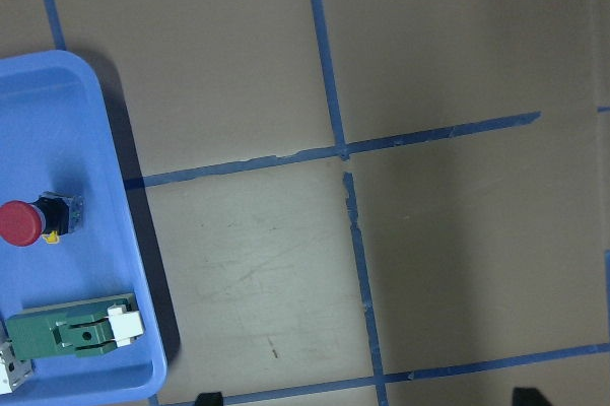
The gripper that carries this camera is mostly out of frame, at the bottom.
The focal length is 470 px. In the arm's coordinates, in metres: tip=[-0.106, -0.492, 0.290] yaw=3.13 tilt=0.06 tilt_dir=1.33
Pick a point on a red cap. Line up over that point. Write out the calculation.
Red cap: at (21, 224)
Where the gripper would land: (346, 238)
Offset right in the picture ≈ -0.267 m
Offset up in the picture ≈ 0.031 m
Picture right, in the arm's axes = (cos(yaw), sin(yaw)) = (cos(3.13), sin(3.13)) = (-1.000, 0.012)
Picture up, in the arm's axes = (-sin(yaw), cos(yaw)) = (-0.012, -1.000)
Move = offset right × picture right + offset up × picture up = -0.267 × (-1.000, 0.012) + 0.031 × (-0.012, -1.000) = (0.267, -0.034) m
New position = tip + move = (-0.106, -0.492) + (0.267, -0.034) = (0.161, -0.526) m
Length of the move = √(0.267² + (-0.034)²) = 0.269 m
Lined up before the move (within 0.02 m)? 0.269 ≥ 0.02, so no
